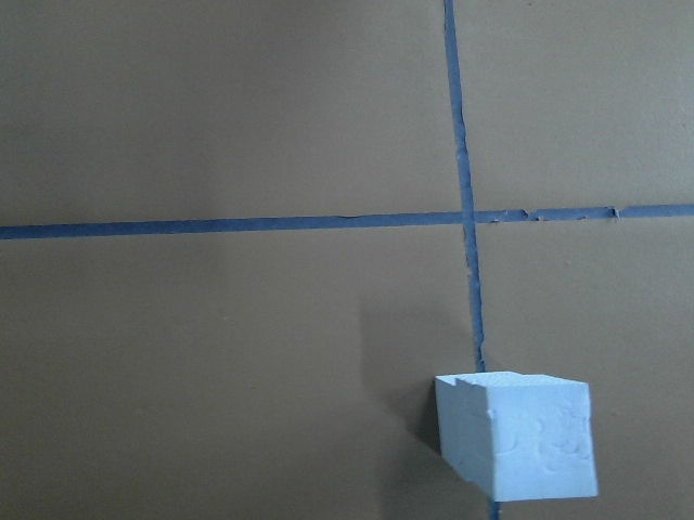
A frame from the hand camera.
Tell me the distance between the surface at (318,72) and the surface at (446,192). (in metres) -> approximately 0.14 m
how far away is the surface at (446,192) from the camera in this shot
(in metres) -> approximately 0.41 m
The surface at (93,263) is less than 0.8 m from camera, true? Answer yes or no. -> yes
